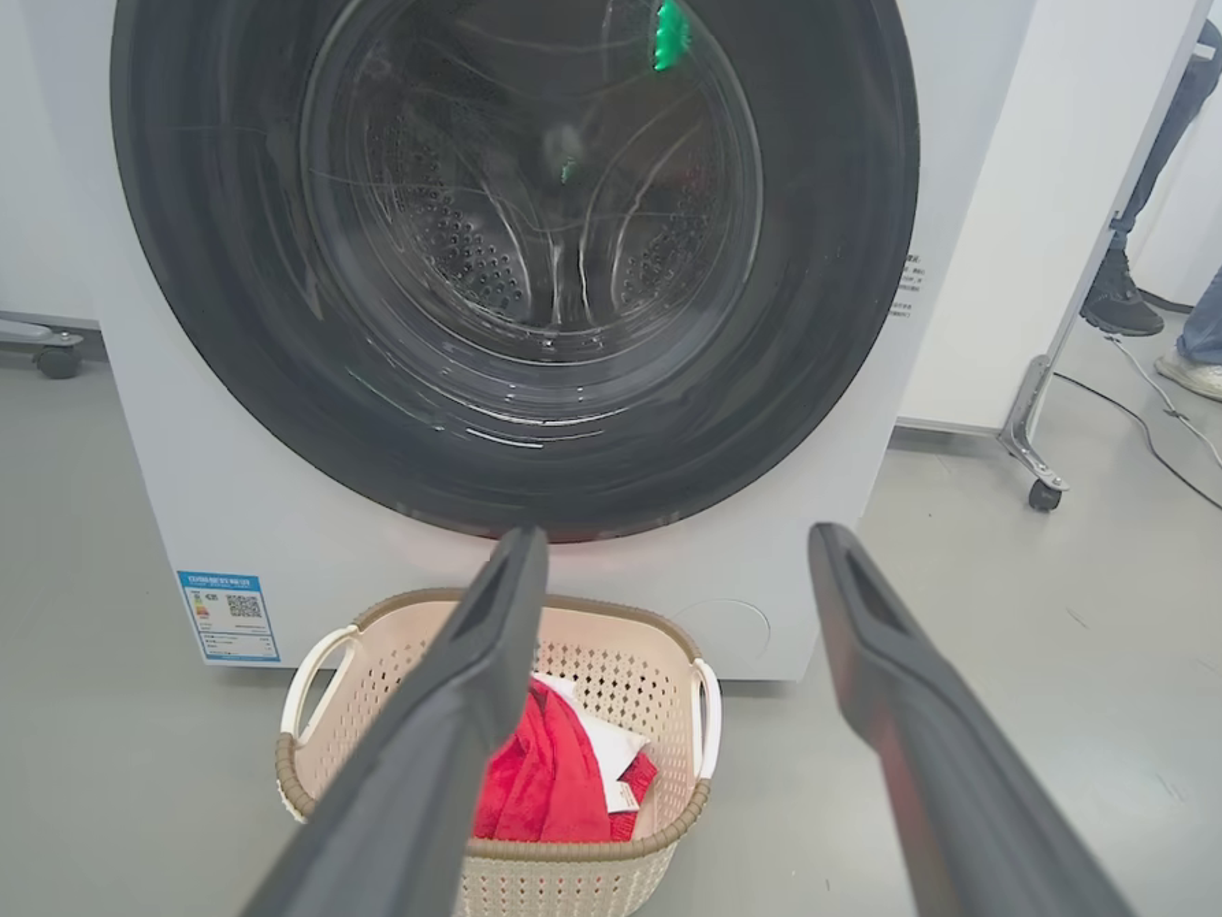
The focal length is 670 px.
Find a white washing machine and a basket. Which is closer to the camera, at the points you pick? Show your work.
White washing machine: at (522, 199), depth: about 44.6 cm
Basket: at (613, 648), depth: about 54.7 cm
Comparison: 44.6 < 54.7
Closer: white washing machine
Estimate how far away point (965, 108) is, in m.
0.416
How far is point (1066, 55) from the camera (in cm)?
85.7
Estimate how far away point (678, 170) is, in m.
0.432
